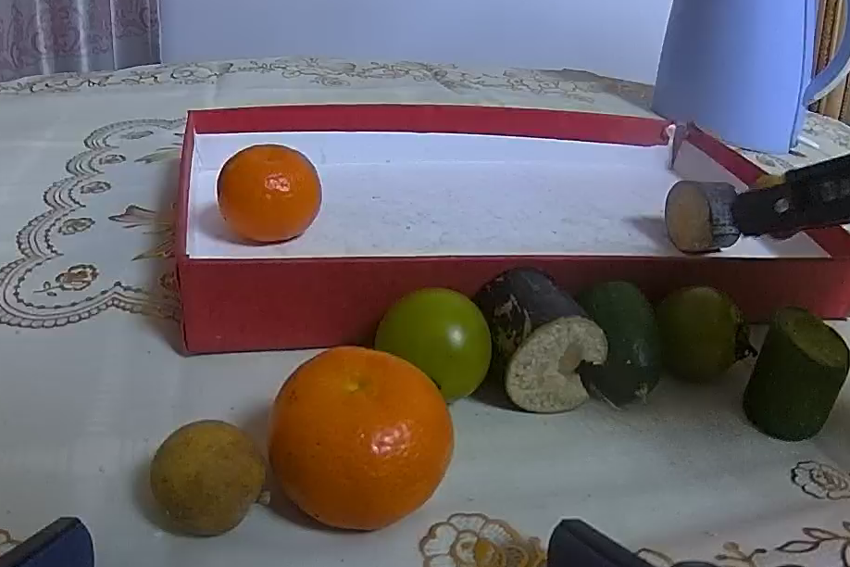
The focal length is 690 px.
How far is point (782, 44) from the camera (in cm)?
47.2
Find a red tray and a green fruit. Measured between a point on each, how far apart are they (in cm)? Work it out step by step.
Red tray: pixel (431, 197), depth ≈ 33.6 cm
Green fruit: pixel (431, 327), depth ≈ 19.3 cm
Offset in the image plane ≈ 7.6 cm
Depth offset = 33.6 - 19.3 = 14.3 cm
Total distance = √(offset in the image plane² + depth offset²) = √(7.6² + 14.3²) = 16.2 cm
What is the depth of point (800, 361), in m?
0.183
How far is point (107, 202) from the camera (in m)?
0.333
